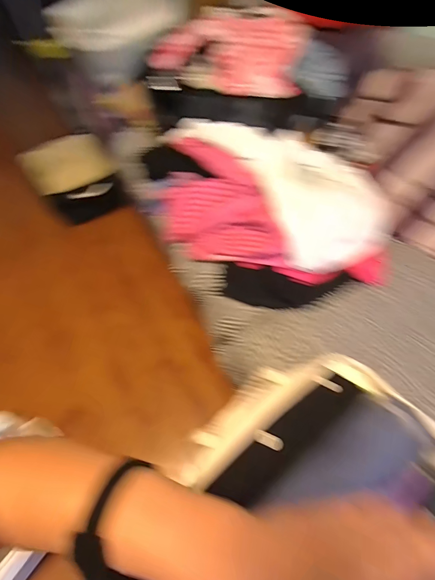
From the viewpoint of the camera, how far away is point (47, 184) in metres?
1.659

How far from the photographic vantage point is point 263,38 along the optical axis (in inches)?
38.55

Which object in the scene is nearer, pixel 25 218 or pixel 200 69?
pixel 200 69

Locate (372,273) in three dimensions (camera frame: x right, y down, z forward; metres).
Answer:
(0.431, -0.047, 0.817)

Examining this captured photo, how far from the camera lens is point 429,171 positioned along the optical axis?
2.724 feet

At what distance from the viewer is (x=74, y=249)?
172.7cm

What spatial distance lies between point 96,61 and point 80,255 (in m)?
0.966

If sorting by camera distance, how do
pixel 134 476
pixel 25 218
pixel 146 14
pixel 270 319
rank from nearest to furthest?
pixel 134 476, pixel 270 319, pixel 146 14, pixel 25 218

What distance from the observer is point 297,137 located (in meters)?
0.952

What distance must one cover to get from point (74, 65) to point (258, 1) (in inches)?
35.28

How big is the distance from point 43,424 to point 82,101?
1564mm

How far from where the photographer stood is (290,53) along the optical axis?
3.048 ft

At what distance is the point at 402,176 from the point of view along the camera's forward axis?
0.877 metres

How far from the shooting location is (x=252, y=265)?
0.811 m

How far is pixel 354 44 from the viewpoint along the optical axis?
95.3cm

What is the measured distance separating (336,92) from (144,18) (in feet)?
2.904

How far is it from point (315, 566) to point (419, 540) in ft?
0.310

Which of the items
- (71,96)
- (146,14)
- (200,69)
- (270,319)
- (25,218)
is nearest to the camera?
(270,319)

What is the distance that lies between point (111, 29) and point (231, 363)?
4.795ft

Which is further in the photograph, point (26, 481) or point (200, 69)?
point (200, 69)

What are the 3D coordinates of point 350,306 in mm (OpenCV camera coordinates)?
(333, 40, 736)

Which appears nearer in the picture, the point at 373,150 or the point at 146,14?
the point at 373,150

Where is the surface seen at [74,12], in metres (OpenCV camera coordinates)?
(-0.572, -1.108, 1.169)
